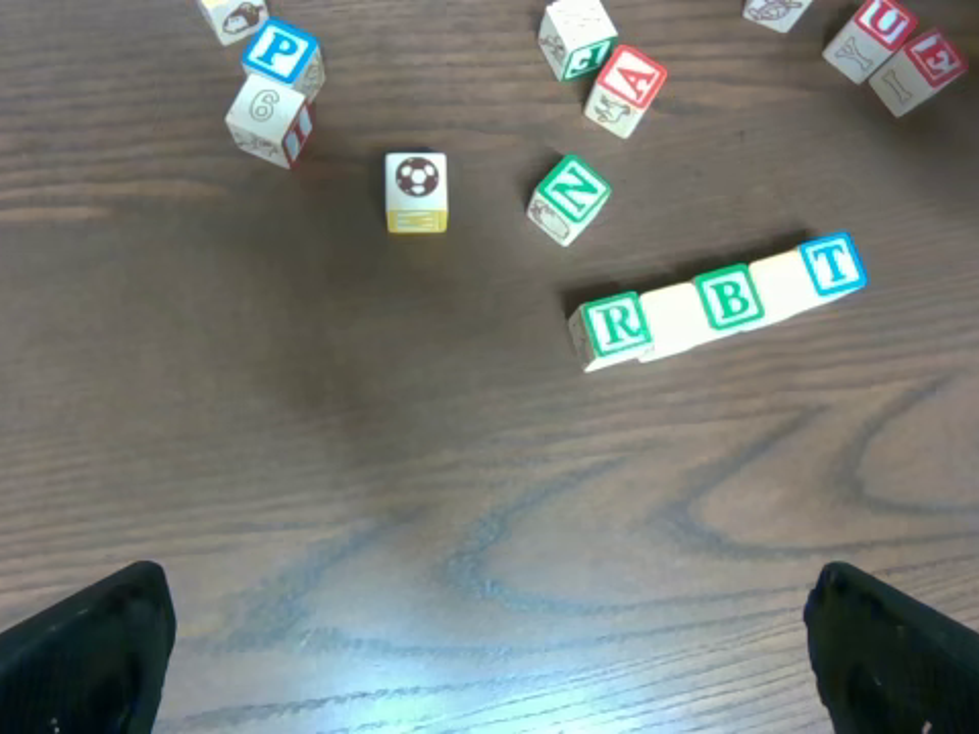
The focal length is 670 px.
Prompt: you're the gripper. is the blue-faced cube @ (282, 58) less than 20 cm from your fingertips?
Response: no

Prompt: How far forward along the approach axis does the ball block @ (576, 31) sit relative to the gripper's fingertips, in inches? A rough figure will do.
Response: 13 in

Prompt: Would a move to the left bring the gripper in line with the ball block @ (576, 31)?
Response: no

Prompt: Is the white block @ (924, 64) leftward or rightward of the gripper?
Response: right

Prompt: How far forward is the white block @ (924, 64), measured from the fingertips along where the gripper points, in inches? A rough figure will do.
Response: 13 in

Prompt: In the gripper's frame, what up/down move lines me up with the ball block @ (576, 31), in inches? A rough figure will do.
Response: 3 in up

